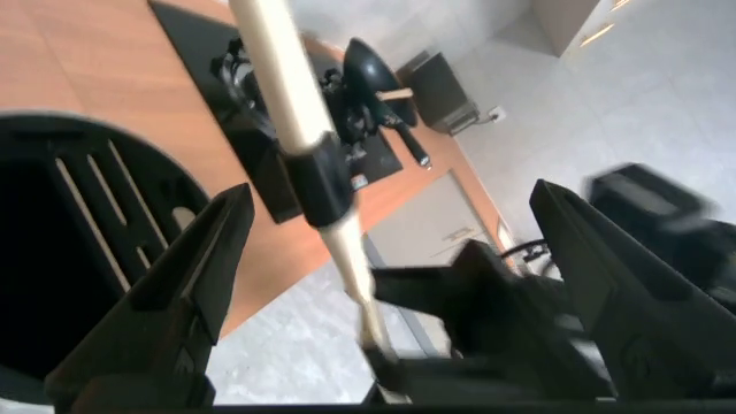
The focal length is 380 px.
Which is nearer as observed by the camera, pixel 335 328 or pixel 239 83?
pixel 239 83

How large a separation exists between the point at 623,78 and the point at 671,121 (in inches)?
11.78

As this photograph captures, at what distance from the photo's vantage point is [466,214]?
6.592 ft

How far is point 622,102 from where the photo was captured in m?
1.82

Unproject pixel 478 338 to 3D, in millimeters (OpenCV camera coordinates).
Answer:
(61, 69, 202)

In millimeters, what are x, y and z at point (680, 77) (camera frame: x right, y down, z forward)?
(1457, -621, 1722)

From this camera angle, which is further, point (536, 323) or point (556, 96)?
point (556, 96)

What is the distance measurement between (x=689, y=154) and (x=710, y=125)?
0.475 feet

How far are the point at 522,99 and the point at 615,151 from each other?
53.2cm

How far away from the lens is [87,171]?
182 mm

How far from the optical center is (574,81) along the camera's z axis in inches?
73.91

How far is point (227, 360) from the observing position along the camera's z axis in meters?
1.47

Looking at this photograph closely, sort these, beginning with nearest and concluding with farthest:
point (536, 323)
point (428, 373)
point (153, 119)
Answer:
point (428, 373), point (536, 323), point (153, 119)

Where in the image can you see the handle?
(282, 69)

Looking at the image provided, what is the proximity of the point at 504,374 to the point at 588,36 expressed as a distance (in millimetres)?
2019

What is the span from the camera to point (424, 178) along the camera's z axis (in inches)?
55.34

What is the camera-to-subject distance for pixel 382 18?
1.19 metres

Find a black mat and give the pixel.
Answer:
[285, 198]

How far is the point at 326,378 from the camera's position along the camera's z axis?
1.92 m
